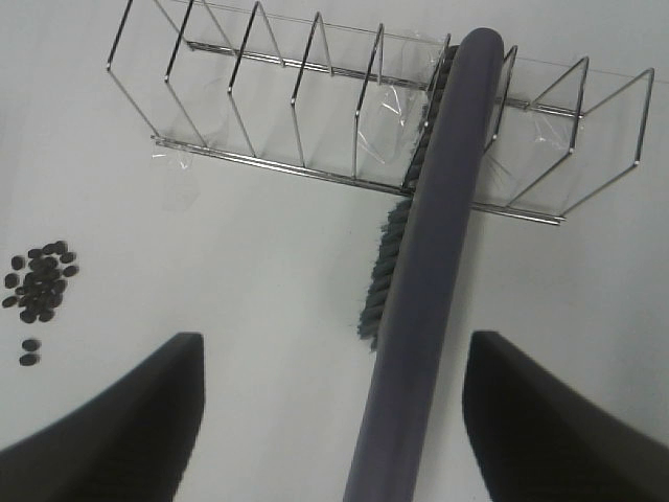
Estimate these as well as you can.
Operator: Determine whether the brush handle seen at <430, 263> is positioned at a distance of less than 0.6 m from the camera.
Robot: Yes.
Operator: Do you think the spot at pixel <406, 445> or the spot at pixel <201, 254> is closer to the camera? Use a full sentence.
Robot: Between the spot at pixel <406, 445> and the spot at pixel <201, 254>, the lens is nearest to the spot at pixel <406, 445>.
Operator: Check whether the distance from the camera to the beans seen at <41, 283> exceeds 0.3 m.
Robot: Yes.
